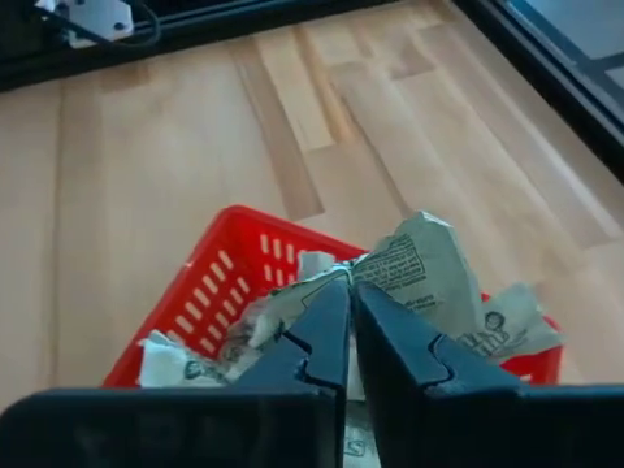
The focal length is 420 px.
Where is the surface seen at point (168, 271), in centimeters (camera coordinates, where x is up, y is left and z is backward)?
(-2.1, 8.3, -24.8)

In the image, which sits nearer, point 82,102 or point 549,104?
point 549,104

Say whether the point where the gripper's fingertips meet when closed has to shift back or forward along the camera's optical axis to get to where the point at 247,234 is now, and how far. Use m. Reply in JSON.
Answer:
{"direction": "forward", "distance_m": 0.095}

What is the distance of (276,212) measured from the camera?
0.27m

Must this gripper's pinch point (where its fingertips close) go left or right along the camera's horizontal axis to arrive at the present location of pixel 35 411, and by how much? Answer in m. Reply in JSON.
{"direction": "left", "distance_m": 0.035}

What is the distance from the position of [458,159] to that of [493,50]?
127 mm

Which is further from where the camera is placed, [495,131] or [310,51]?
[310,51]

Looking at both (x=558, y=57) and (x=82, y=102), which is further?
(x=82, y=102)

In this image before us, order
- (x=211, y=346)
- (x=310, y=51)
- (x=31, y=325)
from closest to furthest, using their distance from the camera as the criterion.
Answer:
1. (x=211, y=346)
2. (x=31, y=325)
3. (x=310, y=51)

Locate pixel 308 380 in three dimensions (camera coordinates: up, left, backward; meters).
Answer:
(-0.021, 0.000, -0.061)

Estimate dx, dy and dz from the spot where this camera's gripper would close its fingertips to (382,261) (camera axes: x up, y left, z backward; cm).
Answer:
(1.0, -0.7, -0.6)

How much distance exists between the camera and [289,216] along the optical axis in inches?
10.36

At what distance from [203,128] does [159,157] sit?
3.9 centimetres

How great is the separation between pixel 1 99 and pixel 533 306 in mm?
404

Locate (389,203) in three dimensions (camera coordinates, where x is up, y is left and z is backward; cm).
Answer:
(1.9, -4.8, -26.3)

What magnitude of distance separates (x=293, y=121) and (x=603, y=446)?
293 mm

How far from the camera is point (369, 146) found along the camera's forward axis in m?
0.29

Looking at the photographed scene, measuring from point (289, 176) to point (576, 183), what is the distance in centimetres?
18.3

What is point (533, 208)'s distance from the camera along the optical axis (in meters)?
0.26

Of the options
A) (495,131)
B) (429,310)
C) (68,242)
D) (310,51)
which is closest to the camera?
(429,310)

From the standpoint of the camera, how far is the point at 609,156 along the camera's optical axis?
0.27m

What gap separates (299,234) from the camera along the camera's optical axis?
0.19 meters

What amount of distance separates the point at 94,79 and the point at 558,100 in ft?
1.18

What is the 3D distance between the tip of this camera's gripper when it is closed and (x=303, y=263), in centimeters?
6.6

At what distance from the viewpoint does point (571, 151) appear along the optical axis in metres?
0.28

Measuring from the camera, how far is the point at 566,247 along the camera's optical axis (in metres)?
0.24

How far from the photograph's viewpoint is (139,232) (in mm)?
263
